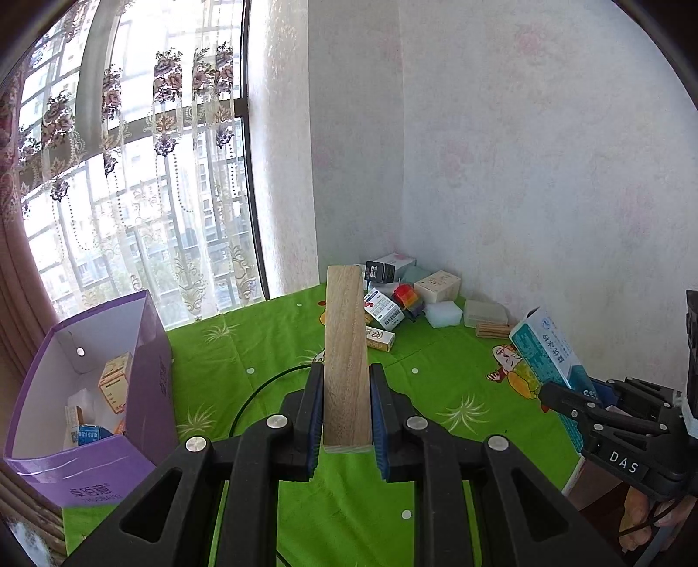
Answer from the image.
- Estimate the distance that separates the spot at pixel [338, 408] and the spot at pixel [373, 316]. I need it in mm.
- 339 mm
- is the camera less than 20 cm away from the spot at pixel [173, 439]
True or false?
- False
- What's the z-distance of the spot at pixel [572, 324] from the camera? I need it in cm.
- 33.0 cm
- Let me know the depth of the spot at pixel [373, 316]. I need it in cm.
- 43.3 cm
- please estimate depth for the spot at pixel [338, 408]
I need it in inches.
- 3.8 in
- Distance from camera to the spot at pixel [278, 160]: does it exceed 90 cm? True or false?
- False
